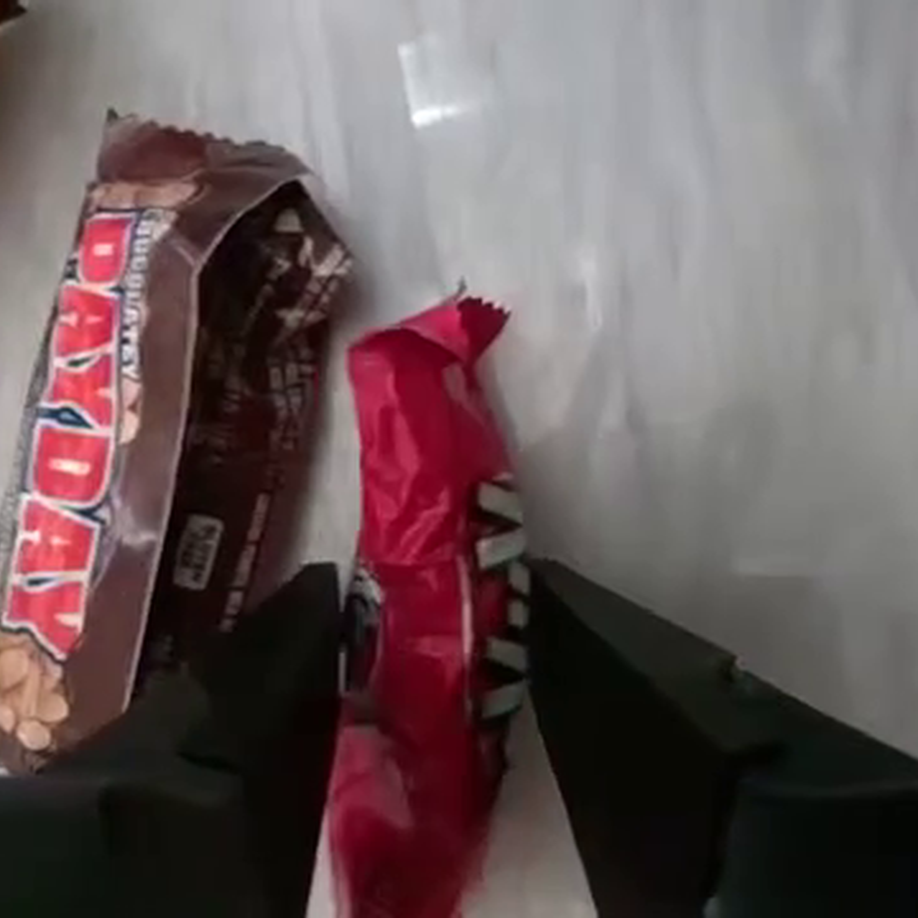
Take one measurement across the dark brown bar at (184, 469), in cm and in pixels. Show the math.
Real size ≈ 3.8 cm
Endpoints: (24, 424), (296, 501)
Apparent size = √((296 − 24)² + (501 − 424)²) = 283 px
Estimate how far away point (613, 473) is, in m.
0.107
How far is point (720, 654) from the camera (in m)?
0.078
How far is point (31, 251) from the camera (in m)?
0.133
